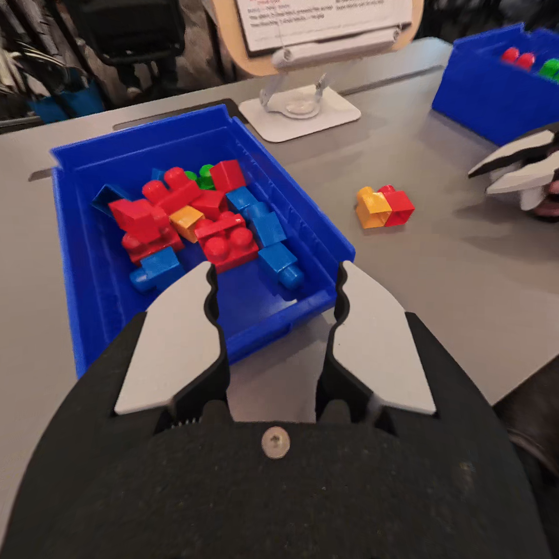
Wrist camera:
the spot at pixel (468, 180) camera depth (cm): 39
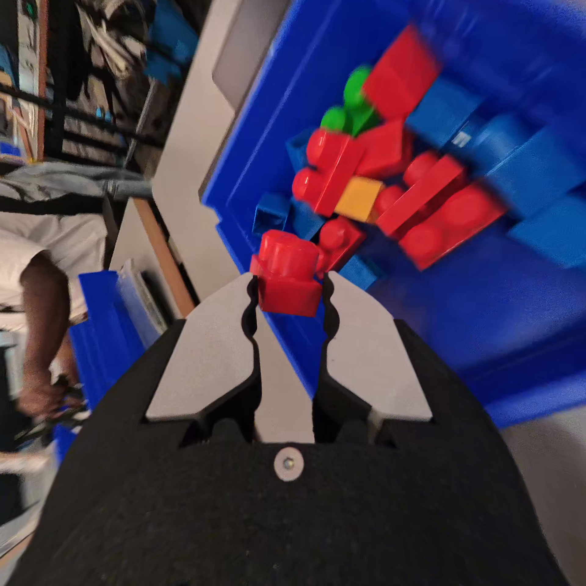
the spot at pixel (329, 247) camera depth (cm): 24
